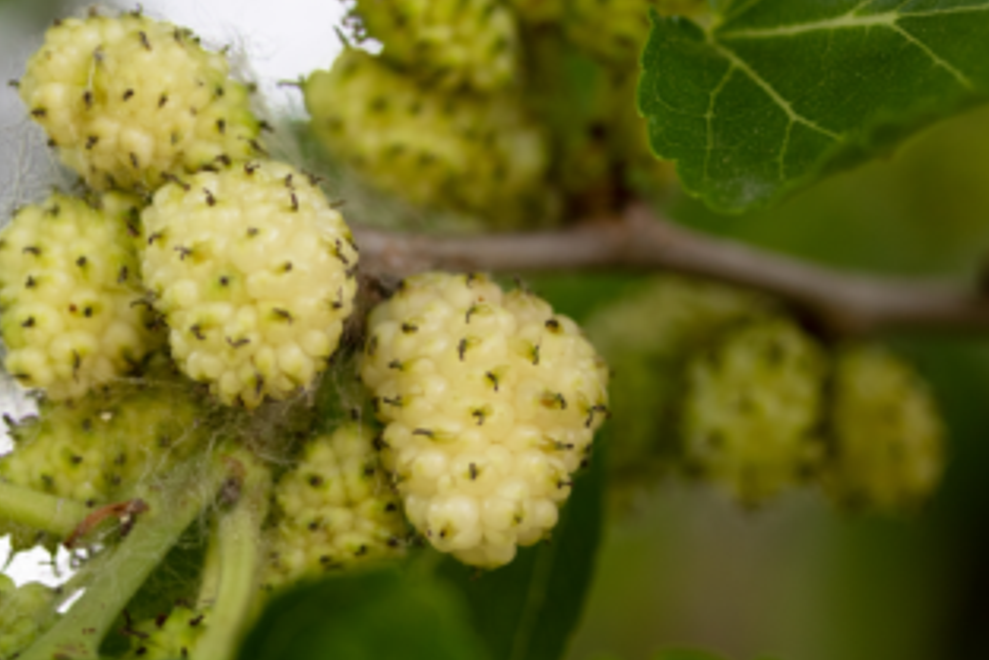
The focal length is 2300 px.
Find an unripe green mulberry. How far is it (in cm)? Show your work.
Position in the image: (480, 410)
Endpoints: (451, 277), (511, 556)
Size in the image = √((511 - 451)² + (556 - 277)²) = 285 px
Real size ≈ 1.6 cm
Depth = focal length · real size / size in the image = 2300 · 1.6 / 285 = 12.9 cm
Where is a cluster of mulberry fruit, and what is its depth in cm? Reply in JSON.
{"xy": [435, 363], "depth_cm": 13.2}
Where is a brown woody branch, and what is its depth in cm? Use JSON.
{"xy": [730, 264], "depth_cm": 17.0}
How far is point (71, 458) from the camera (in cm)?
13.4
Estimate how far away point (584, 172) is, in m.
0.164
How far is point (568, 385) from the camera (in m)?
0.132
